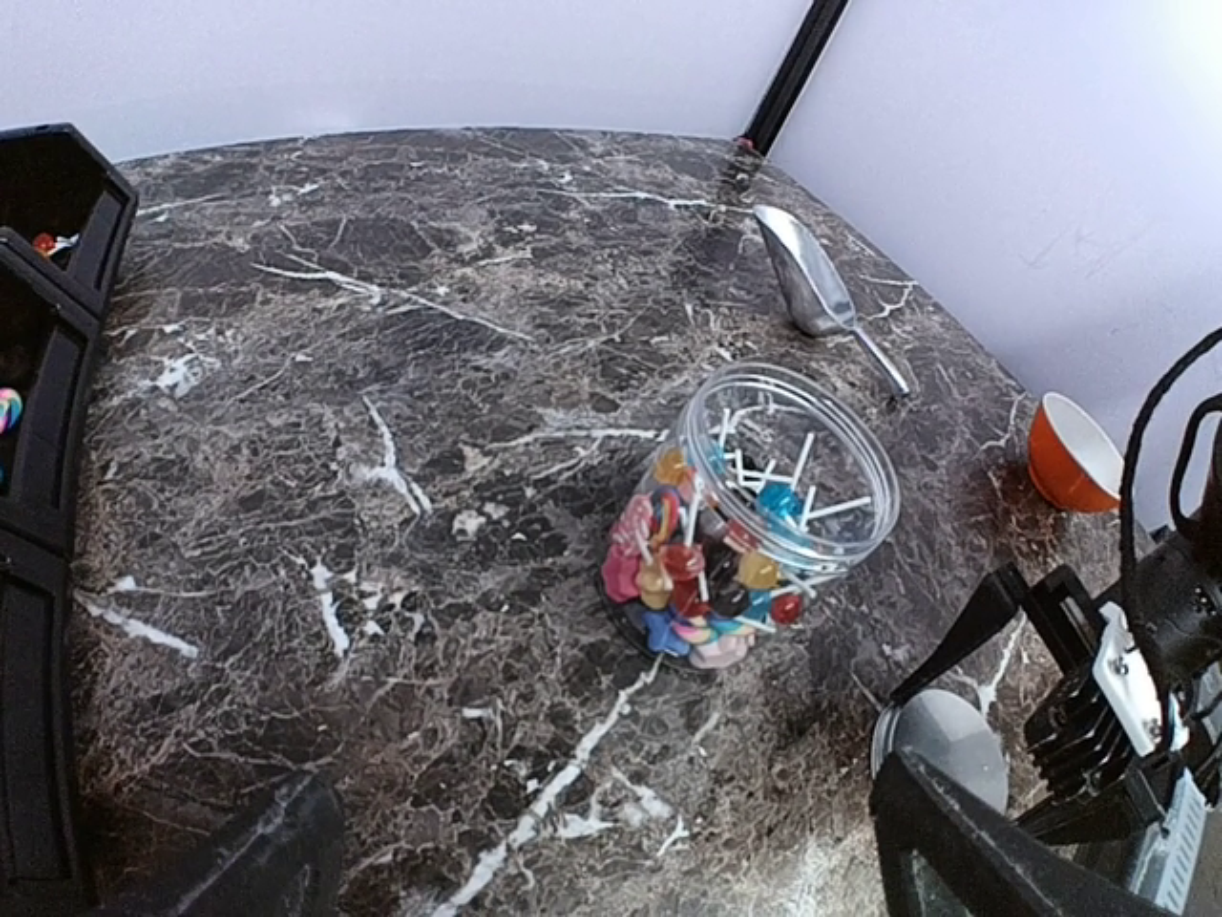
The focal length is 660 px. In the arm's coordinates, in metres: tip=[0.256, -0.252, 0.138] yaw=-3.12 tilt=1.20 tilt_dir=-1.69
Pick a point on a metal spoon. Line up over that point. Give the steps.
Metal spoon: at (821, 310)
Where the gripper would land: (474, 883)
Gap right in the picture ≈ 0.199 m
Gap up in the picture ≈ 0.358 m
Picture right, in the arm's axes = (cos(yaw), sin(yaw)) = (cos(-3.12), sin(-3.12)) = (-1.000, -0.022)
Picture up, in the arm's axes = (-sin(yaw), cos(yaw)) = (0.022, -1.000)
Move = gap right * picture right + gap up * picture up = 0.199 * (-1.000, -0.022) + 0.358 * (0.022, -1.000) = (-0.191, -0.362) m
New position = tip + move = (0.256, -0.252) + (-0.191, -0.362) = (0.065, -0.614) m
Distance to move = sqrt((-0.191)^2 + (-0.362)^2) = 0.409 m
Already lined up (within 0.02 m)? 0.409 >= 0.02, so no
